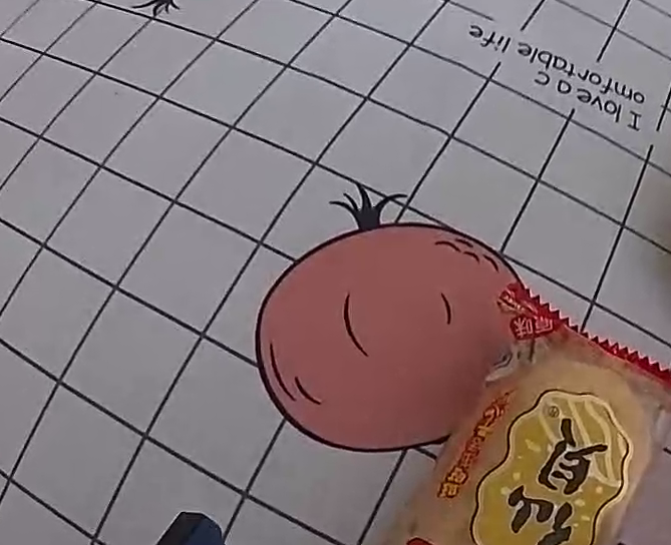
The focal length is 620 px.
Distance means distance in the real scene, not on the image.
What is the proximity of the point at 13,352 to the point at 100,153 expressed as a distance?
0.213 feet

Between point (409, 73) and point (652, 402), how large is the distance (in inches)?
5.00

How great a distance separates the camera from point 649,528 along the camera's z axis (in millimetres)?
134

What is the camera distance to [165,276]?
16.4 centimetres

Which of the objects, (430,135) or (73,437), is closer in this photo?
(73,437)

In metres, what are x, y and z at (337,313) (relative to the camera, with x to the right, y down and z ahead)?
(0.000, 0.010, 0.159)

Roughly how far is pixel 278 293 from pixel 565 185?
9.1 cm

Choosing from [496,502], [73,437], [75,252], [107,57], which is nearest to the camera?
[496,502]

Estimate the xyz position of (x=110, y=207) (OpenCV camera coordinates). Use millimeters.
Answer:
(-67, -20, 173)

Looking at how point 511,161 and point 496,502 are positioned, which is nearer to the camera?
point 496,502

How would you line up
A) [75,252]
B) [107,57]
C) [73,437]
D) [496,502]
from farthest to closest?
[107,57] → [75,252] → [73,437] → [496,502]

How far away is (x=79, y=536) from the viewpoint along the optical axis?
0.443 ft

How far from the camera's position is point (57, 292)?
0.162 m

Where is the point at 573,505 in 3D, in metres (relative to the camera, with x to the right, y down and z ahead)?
(0.048, 0.048, 0.113)

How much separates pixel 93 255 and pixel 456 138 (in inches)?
4.41

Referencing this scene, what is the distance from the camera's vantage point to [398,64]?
0.642ft

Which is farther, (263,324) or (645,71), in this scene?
(645,71)

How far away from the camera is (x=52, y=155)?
0.595 ft

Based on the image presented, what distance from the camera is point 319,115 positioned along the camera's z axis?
0.611ft

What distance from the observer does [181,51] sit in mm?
198

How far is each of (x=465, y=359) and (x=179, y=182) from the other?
0.096 metres

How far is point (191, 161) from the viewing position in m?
0.179

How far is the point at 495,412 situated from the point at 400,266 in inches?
2.08
